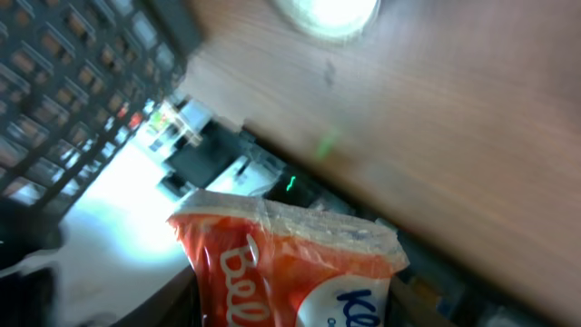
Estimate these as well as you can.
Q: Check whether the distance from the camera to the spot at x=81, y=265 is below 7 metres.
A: yes
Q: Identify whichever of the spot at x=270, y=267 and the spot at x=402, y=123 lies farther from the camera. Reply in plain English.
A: Looks like the spot at x=402, y=123.
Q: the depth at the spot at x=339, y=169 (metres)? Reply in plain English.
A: That's 0.361 metres.
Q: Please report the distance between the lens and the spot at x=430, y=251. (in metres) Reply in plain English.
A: I'd estimate 0.338 metres.
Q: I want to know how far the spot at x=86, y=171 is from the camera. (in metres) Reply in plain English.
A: Estimated at 0.304 metres.
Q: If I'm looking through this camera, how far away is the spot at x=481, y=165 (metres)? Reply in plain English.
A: It's roughly 0.182 metres from the lens.
